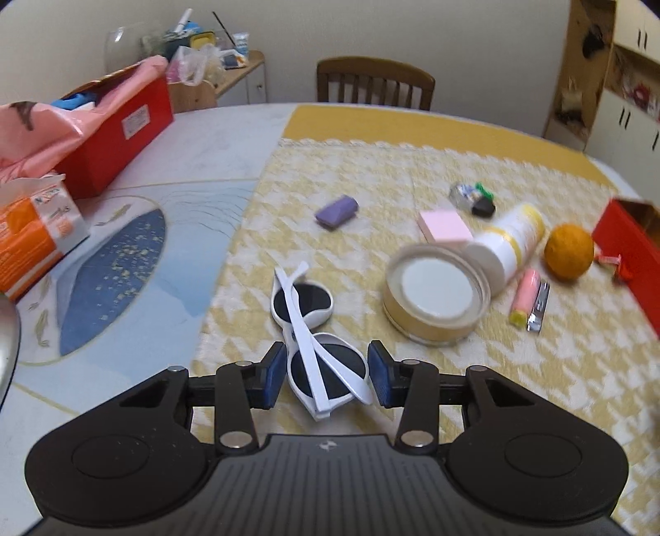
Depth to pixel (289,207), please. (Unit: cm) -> Depth: 29.7 cm.
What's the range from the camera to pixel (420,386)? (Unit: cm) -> It's about 8.6 cm away.
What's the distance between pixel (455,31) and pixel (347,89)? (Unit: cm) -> The distance is about 51.4 cm.
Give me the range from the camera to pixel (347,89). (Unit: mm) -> It's about 1049 mm away.
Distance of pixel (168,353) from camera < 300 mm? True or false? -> True
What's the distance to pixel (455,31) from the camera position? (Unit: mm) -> Roughly 836 mm.
